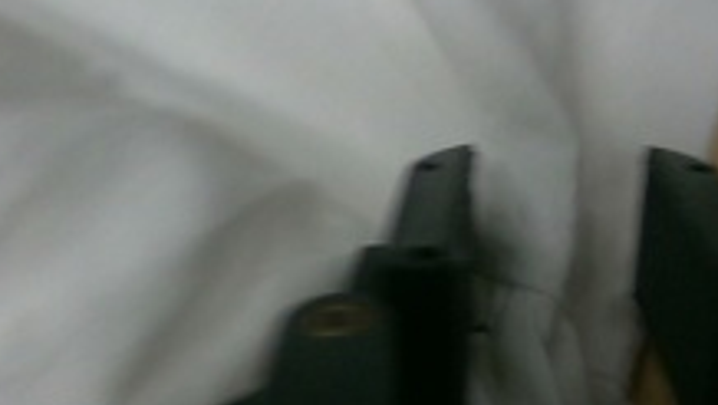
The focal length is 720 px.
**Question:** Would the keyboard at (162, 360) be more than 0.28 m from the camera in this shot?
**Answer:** Keyboard not visible

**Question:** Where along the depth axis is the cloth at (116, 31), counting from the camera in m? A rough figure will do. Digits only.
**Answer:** 0.20

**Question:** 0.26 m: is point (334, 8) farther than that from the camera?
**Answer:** No

